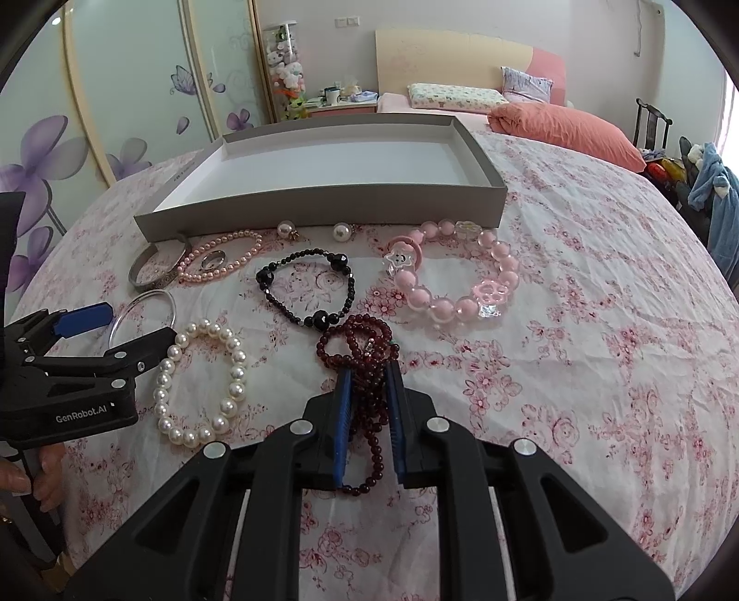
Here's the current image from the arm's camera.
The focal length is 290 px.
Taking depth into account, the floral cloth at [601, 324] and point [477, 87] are 223.2 cm apart.
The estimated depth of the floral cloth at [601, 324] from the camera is 13.4 cm.
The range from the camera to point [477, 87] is 156.1 cm.
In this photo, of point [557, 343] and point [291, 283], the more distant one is point [291, 283].
